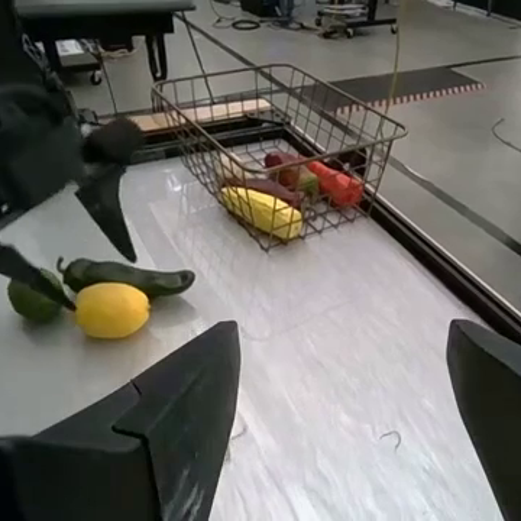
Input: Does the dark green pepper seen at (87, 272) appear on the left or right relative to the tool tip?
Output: Hmm, left.
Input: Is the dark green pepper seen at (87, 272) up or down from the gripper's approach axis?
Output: Shift down.
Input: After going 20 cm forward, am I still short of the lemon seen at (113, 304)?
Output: yes
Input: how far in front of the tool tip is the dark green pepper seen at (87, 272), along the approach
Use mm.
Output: About 329 mm.
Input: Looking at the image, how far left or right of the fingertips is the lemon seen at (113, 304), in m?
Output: It's 0.180 m to the left.
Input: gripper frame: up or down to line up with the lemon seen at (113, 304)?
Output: Move down.
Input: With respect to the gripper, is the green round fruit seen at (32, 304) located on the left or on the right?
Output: Easy: left.
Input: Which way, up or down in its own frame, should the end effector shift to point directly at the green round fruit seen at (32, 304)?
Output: The gripper should go down.
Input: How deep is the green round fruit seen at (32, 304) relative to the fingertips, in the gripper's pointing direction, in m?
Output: About 0.297 m along the axis.
